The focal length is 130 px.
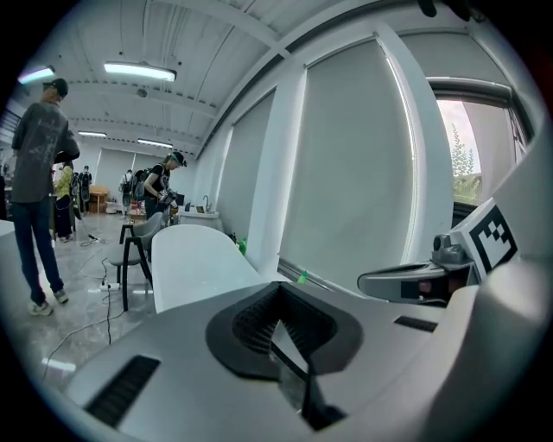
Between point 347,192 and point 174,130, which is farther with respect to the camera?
point 174,130

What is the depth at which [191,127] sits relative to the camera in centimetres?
261.7

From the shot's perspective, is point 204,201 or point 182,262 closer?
point 182,262

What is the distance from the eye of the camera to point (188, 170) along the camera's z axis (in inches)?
153.77

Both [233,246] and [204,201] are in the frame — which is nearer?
[233,246]

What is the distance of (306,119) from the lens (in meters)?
0.89

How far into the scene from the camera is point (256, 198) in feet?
3.24

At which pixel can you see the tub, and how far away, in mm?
(194, 258), 1085 mm

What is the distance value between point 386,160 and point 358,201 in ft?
0.88

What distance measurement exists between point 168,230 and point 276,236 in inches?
38.55

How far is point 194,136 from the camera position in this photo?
3.18m

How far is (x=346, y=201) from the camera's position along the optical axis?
676 millimetres

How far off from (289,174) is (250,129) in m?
1.24

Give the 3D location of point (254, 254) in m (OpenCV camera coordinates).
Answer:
(-0.170, 0.262, 0.954)

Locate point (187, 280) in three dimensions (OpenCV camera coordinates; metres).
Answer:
(-0.802, 0.550, 0.965)

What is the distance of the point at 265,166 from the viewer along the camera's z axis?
0.93m

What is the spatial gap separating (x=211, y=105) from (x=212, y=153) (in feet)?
3.25

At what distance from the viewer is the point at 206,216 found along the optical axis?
1533 millimetres
